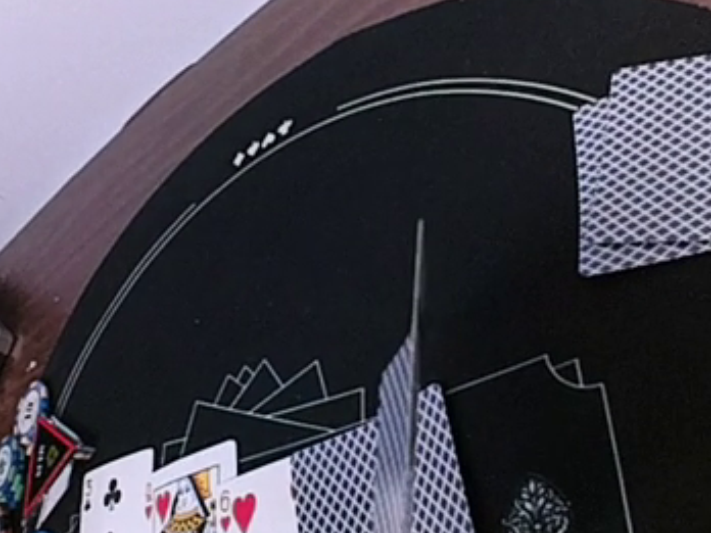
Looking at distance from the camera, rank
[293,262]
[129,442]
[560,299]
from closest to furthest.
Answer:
[560,299] < [293,262] < [129,442]

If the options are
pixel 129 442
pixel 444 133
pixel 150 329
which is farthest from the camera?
pixel 150 329

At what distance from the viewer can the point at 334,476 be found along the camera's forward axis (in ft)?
0.703

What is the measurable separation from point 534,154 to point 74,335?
0.979 ft

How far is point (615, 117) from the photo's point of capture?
200 millimetres

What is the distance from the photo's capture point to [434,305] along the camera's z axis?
21.9 centimetres

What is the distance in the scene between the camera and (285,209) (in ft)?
0.982

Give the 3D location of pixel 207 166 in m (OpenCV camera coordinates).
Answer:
(-0.080, -0.054, 0.367)

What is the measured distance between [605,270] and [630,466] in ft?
0.177

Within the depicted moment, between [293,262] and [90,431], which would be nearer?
[293,262]

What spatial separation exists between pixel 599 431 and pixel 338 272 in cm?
12.2

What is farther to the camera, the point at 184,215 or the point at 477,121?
the point at 184,215

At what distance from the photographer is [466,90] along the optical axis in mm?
253

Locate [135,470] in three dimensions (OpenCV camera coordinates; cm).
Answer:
(-9.8, 9.1, 29.0)

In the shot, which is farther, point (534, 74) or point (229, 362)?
point (229, 362)

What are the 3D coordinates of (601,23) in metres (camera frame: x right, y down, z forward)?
(0.085, -0.084, 0.220)

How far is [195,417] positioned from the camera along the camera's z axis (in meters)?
0.279

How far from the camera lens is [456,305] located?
21.3 centimetres

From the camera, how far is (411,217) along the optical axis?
0.800ft

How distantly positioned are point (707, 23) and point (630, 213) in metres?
0.071

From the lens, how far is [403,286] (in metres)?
0.231

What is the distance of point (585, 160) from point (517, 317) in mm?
53

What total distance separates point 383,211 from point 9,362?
35.2cm
